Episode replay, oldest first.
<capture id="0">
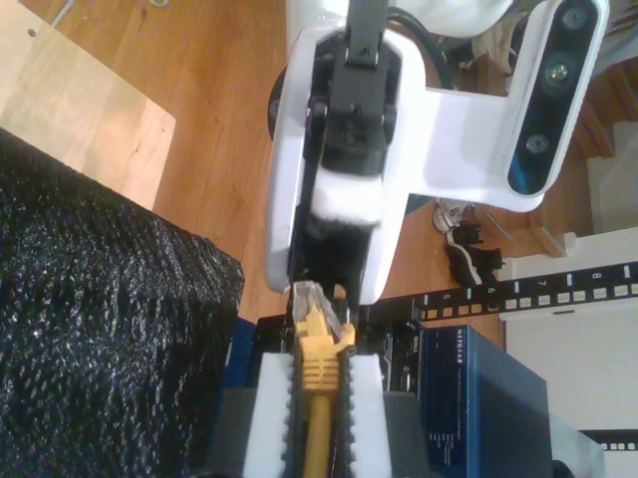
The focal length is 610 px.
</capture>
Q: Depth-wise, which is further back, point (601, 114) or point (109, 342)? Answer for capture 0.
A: Looks like point (601, 114).
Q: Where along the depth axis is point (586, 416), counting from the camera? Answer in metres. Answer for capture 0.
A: I'd say 2.92 metres.
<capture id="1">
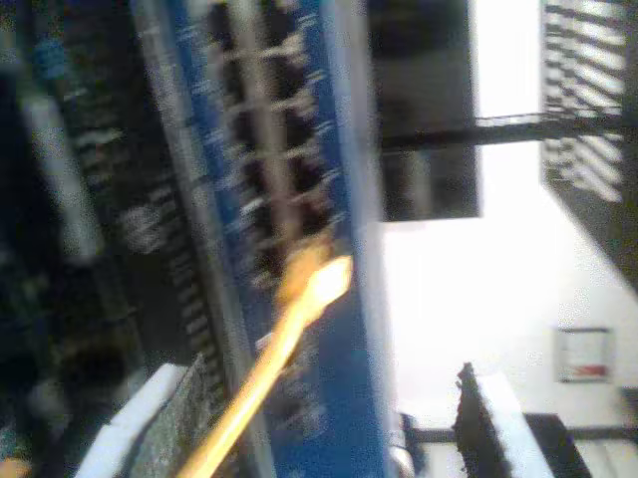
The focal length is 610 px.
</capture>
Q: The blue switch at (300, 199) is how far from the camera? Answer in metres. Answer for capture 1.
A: Approximately 0.19 metres.
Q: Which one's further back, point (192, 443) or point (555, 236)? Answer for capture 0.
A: Point (555, 236) is more distant.
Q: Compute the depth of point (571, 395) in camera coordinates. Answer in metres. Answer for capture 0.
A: Roughly 3.02 metres from the viewpoint.
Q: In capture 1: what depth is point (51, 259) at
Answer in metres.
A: Estimated at 0.19 metres.
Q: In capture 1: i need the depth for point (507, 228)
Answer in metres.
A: Point (507, 228) sits about 3.77 metres away.
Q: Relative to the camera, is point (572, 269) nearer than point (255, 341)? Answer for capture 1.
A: No.
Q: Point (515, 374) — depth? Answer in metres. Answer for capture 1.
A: The depth is 4.28 metres.
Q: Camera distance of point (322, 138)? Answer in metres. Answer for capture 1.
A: I'd say 0.18 metres.
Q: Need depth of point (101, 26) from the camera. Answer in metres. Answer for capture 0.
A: Approximately 1.60 metres.
